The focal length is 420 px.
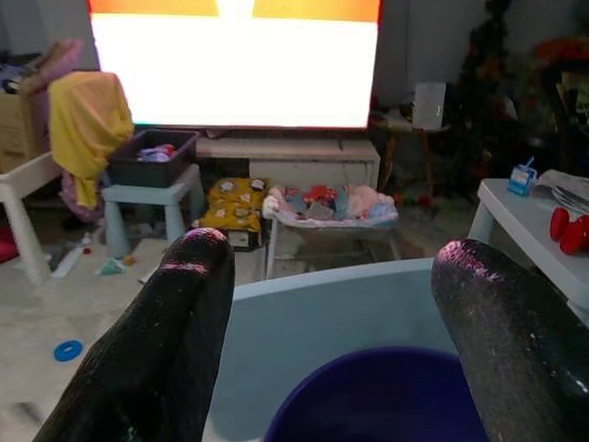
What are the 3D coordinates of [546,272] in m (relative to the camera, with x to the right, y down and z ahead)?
(0.511, 0.105, 0.841)

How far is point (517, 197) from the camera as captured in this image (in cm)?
104.5

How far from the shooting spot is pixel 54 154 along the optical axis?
1.308 m

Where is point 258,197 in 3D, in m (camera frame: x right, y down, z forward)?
(-0.141, -0.094, 1.635)

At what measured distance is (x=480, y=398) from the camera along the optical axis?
79 millimetres

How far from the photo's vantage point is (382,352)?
1.386 ft

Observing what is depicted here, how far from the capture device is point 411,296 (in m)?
0.488

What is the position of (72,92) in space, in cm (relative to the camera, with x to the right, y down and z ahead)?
(-67.6, -39.2, 129.3)

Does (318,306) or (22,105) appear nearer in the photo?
(318,306)

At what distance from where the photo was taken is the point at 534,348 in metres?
0.063

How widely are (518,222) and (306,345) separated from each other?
700mm

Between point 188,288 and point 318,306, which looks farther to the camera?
point 318,306

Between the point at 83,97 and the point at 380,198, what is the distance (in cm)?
99.2

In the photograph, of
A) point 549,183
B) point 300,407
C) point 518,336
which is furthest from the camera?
point 549,183

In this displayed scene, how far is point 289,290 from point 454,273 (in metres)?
0.360

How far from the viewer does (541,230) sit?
0.913m

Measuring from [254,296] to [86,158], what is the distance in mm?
1125

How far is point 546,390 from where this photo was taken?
2.37 inches

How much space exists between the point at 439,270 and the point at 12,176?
1.442 m

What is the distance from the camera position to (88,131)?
1350mm

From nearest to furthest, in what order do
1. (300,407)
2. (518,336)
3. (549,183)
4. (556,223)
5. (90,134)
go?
(518,336) < (300,407) < (556,223) < (549,183) < (90,134)

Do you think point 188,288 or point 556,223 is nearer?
point 188,288

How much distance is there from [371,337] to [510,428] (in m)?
0.440
